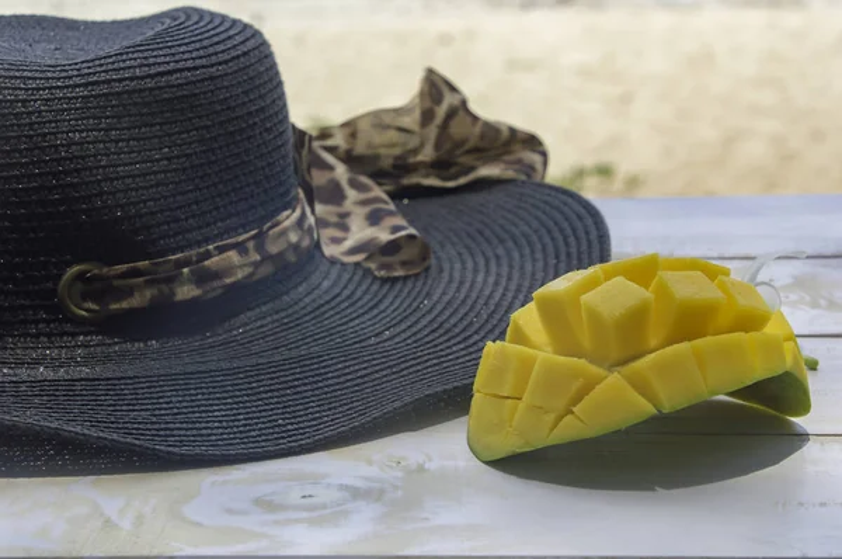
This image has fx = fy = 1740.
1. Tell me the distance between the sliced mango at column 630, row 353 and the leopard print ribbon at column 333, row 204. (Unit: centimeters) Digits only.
27.7
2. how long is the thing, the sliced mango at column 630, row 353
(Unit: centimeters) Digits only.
11.0
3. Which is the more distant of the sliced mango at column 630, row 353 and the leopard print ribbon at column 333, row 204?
leopard print ribbon
